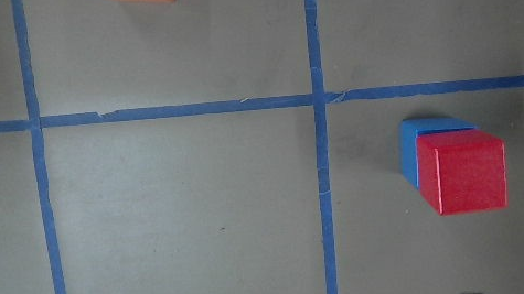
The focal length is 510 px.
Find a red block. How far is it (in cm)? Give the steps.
Position in the image: (461, 162)
Endpoints: (419, 175), (505, 168)
Apparent size = sqrt((505 - 419)**2 + (175 - 168)**2) = 86 px
Real size ~ 5.9 cm
Distance from the camera = focal length * real size / apparent size = 510 * 5.9 / 86 = 35.0 cm
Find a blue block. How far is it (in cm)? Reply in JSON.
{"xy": [413, 129], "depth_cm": 40.7}
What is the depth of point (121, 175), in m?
0.45
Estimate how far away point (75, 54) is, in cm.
43.4
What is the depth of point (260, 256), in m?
0.46
